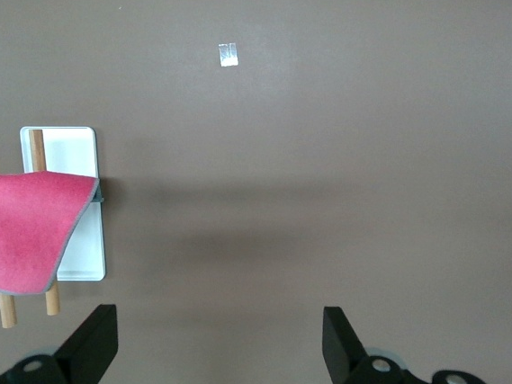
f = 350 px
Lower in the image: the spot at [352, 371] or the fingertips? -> the spot at [352, 371]
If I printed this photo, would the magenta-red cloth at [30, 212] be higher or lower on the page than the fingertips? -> higher
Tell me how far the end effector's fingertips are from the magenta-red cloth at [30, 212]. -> 35.3 centimetres
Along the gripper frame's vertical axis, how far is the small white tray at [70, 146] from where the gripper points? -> up: 8.3 centimetres
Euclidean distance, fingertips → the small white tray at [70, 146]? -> 45.0 centimetres
